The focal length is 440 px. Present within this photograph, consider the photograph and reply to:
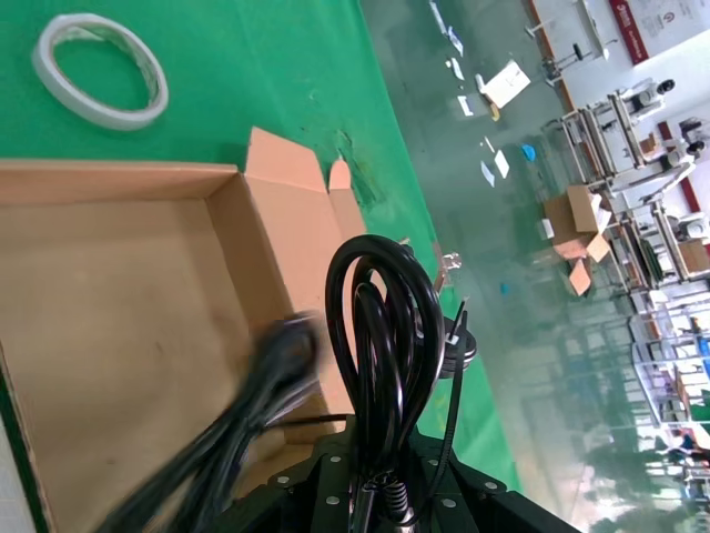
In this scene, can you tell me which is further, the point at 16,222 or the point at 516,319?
the point at 516,319

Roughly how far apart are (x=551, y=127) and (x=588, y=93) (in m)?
1.292

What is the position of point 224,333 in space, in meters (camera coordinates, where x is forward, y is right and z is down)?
(0.359, -0.110, 0.053)

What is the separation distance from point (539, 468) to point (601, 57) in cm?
604.9

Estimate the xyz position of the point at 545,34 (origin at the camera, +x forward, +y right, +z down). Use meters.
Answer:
(6.527, 2.849, -3.554)

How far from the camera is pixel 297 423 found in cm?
36.9

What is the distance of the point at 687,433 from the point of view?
5.790 metres

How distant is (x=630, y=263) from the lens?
239.83 inches

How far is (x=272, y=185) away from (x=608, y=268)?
6.492 meters

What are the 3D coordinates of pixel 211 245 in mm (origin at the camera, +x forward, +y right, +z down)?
(374, -126, -20)

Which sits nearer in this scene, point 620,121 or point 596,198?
point 596,198

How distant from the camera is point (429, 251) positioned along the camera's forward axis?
68.0 cm

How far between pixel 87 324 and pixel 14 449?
78 mm

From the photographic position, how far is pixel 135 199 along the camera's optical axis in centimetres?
33.2

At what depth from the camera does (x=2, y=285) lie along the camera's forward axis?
25.5cm

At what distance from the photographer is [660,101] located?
5.871 m

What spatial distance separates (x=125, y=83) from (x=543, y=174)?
5183 mm

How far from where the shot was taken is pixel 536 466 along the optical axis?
9.290 ft

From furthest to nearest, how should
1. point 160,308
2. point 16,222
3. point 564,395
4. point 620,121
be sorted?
point 620,121
point 564,395
point 160,308
point 16,222

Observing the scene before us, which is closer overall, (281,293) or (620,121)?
(281,293)

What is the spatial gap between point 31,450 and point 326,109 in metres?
0.482

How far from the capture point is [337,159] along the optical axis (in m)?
0.562

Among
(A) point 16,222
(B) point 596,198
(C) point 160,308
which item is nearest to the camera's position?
(A) point 16,222
